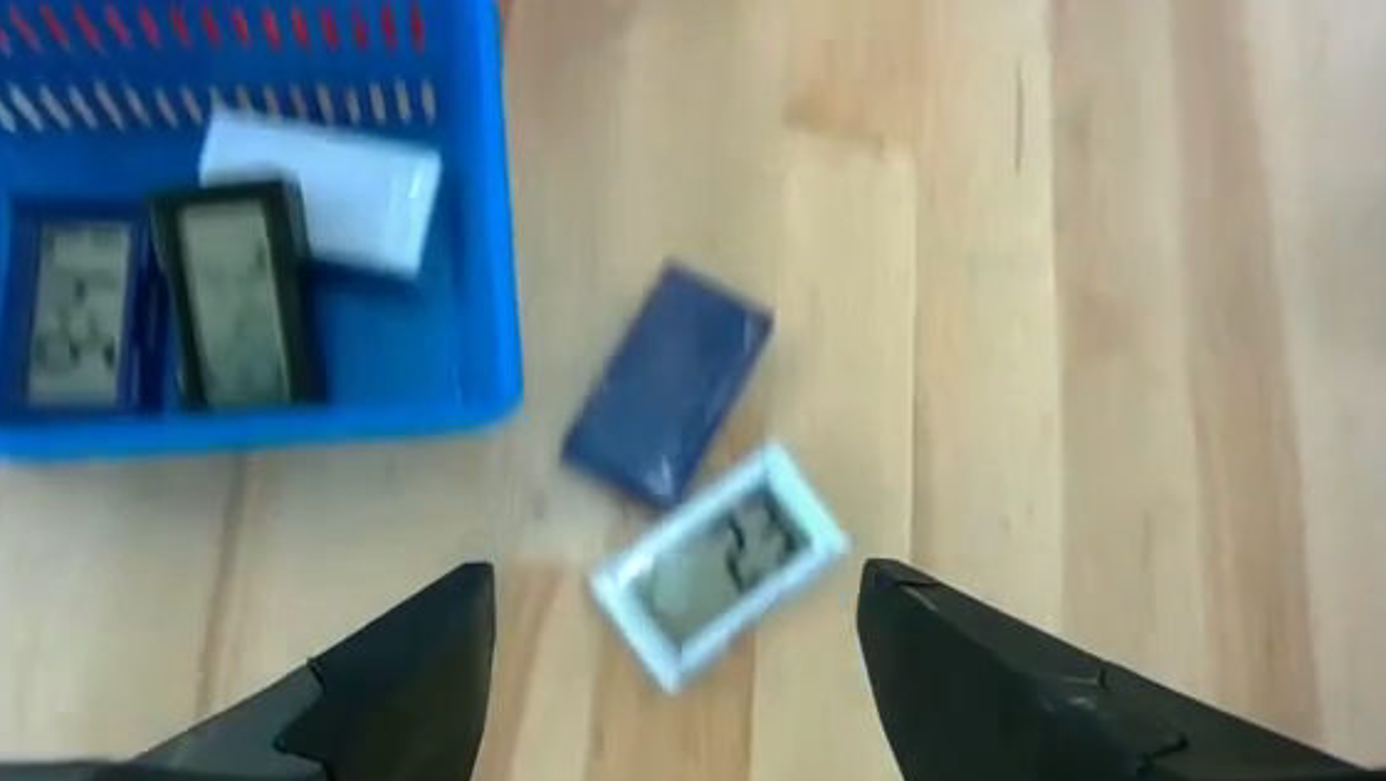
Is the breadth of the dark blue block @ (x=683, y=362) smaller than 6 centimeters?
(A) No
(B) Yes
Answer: B
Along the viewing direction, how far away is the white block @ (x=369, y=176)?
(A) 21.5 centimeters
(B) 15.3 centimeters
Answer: A
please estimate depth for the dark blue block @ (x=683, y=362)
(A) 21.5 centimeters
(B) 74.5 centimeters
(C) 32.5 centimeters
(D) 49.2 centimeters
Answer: A
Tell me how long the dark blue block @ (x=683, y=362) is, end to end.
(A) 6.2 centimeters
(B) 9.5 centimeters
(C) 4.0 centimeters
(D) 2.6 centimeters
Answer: A
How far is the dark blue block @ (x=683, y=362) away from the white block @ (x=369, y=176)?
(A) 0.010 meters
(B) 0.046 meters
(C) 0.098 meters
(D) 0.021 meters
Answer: C
